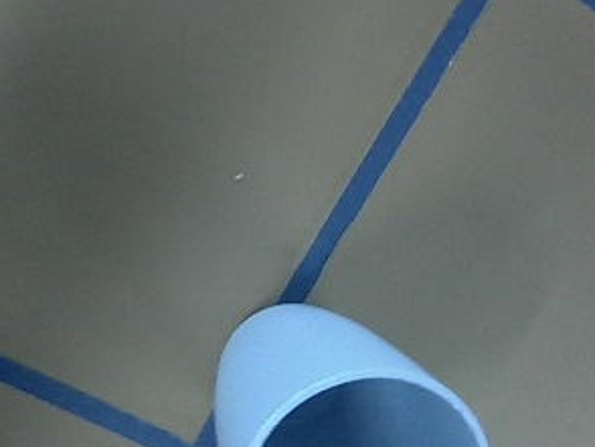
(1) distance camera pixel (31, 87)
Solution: The camera is 33.3 cm from pixel (31, 87).
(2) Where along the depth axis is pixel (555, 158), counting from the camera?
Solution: Its depth is about 38.4 cm.
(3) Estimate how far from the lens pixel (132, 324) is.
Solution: I'd estimate 36.5 cm.
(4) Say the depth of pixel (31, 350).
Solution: Approximately 35.8 cm.
